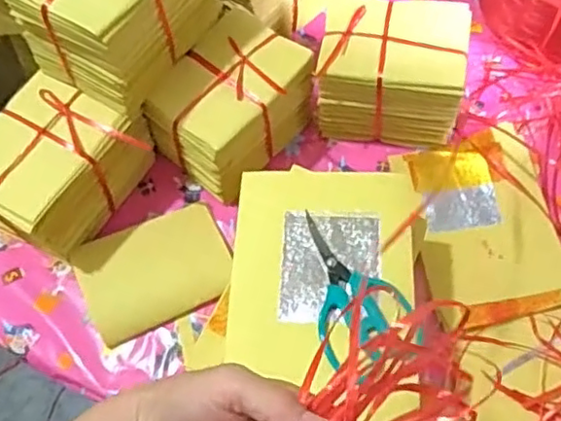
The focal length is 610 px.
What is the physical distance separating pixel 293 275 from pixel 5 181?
0.986 ft

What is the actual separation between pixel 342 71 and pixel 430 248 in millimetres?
229

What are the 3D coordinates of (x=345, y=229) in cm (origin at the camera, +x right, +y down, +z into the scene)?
(6.1, 1.8, 56.6)

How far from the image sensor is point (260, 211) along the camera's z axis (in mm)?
574

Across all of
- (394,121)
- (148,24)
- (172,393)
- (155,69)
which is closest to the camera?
(172,393)

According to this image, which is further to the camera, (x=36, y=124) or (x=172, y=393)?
(x=36, y=124)

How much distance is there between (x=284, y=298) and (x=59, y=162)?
0.266 meters

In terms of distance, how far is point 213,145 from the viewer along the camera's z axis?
636 millimetres

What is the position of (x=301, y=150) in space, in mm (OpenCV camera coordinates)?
(28, -77, 773)

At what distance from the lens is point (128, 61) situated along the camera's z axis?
0.586 meters

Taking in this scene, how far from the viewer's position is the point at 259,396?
0.324 metres

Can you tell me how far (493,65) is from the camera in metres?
0.812

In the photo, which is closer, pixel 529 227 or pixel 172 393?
pixel 172 393

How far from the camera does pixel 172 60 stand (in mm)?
660

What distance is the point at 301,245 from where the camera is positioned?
56.0cm

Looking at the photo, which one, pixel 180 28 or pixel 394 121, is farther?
pixel 394 121

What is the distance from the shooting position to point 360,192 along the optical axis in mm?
585

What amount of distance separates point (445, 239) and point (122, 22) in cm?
42.2

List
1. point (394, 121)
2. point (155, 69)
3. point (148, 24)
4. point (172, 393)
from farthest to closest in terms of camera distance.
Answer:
point (394, 121) > point (155, 69) > point (148, 24) > point (172, 393)

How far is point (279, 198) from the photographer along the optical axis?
57.6 cm

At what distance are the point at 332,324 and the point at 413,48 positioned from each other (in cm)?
32.3

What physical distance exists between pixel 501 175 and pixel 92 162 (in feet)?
1.533

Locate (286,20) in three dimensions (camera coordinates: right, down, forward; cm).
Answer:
(0.8, -25.0, 79.5)
